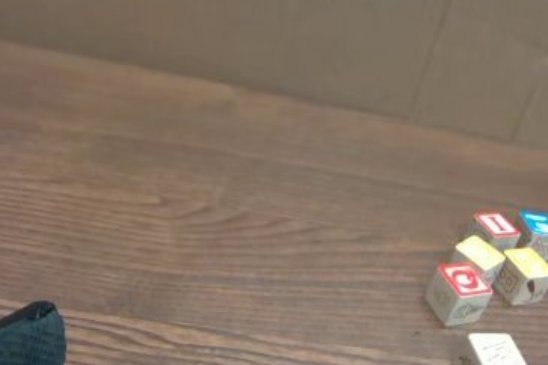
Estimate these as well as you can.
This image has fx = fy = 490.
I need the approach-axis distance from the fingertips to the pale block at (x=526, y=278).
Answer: about 0.211 meters
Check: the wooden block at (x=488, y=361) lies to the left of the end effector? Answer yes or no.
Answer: no
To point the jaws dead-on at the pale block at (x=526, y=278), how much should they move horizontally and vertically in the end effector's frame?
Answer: right 0.155 meters, then down 0.165 meters
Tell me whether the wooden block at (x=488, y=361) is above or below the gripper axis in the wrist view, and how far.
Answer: down 0.157 meters
